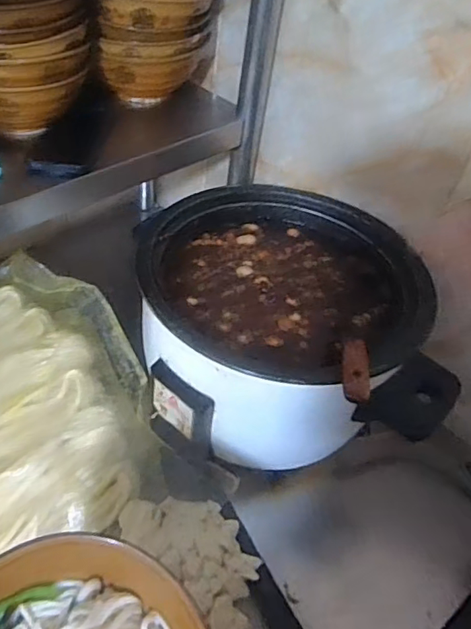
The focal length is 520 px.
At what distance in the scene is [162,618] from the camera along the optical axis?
364mm

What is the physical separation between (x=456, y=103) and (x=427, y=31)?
79 millimetres

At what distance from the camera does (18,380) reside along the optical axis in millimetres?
685

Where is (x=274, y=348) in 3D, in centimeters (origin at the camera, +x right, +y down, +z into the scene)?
(3.4, 3.2, 56.5)

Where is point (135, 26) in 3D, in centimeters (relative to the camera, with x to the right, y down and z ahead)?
(-12.6, -35.8, 59.5)

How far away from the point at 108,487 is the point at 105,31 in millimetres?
548

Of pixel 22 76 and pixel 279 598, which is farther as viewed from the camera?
pixel 279 598

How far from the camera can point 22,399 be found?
0.667 metres

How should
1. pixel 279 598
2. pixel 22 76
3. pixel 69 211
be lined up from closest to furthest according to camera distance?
1. pixel 22 76
2. pixel 279 598
3. pixel 69 211

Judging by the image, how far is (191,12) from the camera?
606mm

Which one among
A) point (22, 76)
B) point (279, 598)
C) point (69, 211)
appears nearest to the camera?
point (22, 76)

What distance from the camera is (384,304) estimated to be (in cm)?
64.3

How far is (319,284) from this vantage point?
0.645m

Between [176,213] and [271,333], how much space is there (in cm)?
19.9

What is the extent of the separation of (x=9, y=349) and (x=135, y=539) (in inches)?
13.33

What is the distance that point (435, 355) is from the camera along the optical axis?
0.727 meters

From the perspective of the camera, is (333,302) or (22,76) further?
(333,302)

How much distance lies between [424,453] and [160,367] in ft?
1.215

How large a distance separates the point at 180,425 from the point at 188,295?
0.145 metres

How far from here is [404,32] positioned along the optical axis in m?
0.556

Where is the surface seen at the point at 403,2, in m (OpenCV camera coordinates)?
(0.168, -0.324, 0.540)

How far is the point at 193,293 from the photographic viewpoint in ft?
1.972

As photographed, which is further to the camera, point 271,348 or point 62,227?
point 62,227
